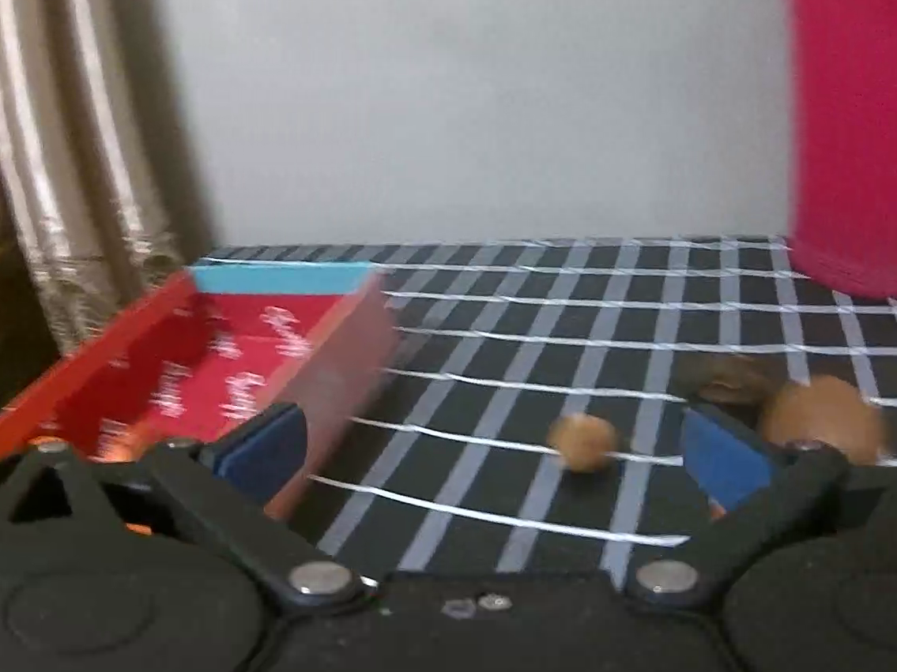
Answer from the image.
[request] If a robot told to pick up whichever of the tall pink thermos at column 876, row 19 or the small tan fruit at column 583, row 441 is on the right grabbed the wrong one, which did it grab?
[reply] The small tan fruit
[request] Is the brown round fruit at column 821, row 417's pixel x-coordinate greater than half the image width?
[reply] Yes
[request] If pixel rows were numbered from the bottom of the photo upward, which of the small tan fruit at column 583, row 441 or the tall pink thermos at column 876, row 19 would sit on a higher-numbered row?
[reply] The tall pink thermos
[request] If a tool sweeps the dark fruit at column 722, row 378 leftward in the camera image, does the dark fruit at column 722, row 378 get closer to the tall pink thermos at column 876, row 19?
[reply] No
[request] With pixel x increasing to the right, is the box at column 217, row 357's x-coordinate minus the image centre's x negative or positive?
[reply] Negative
